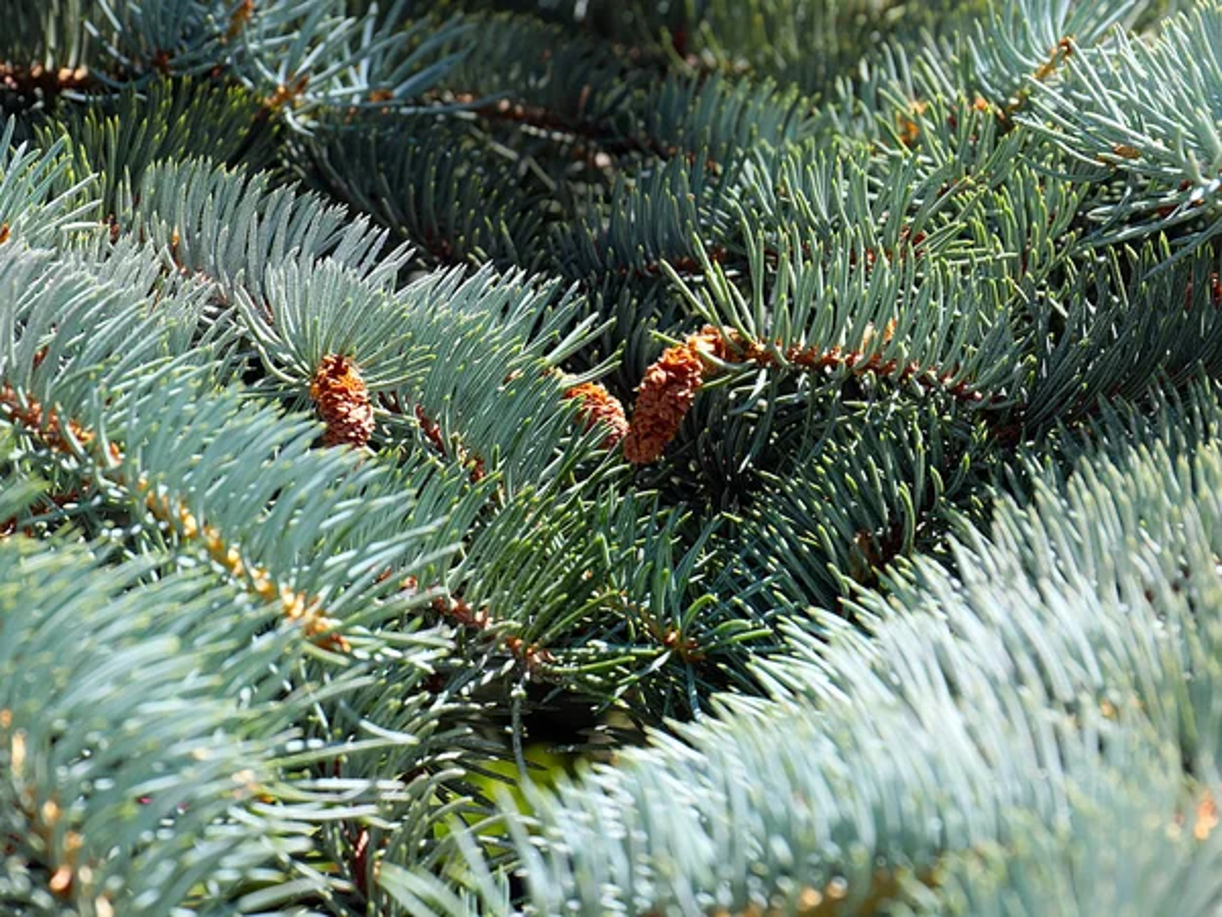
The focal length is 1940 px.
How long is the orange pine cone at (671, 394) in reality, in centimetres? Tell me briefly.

That's around 2.8 cm.

